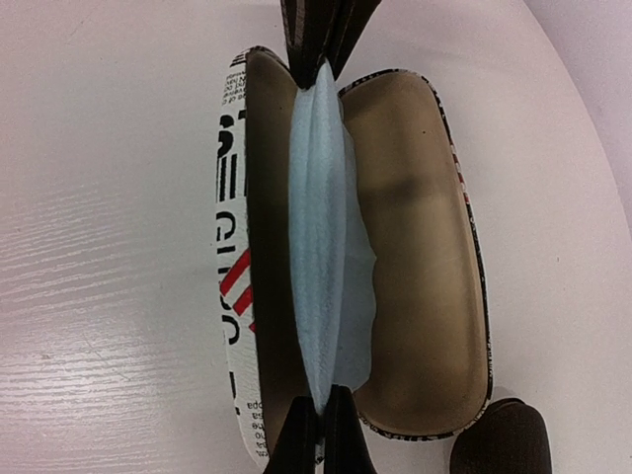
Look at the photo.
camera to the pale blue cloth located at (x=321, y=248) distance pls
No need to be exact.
About 9 cm
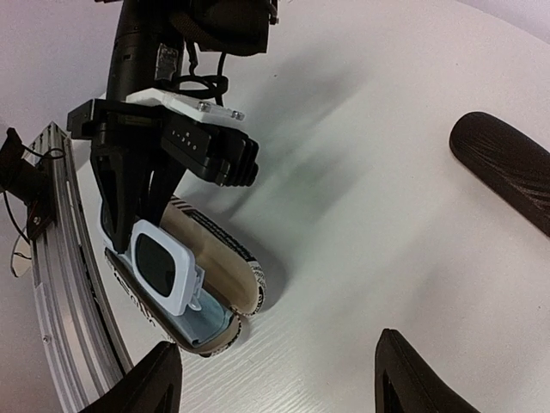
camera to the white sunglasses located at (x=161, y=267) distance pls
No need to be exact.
About 17 cm
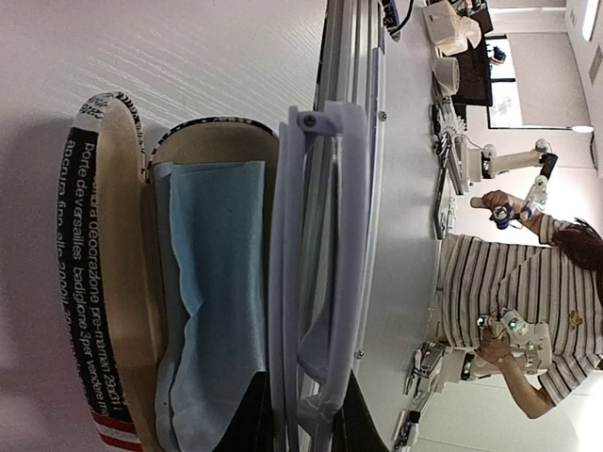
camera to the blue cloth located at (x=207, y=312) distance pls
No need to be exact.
About 13 cm
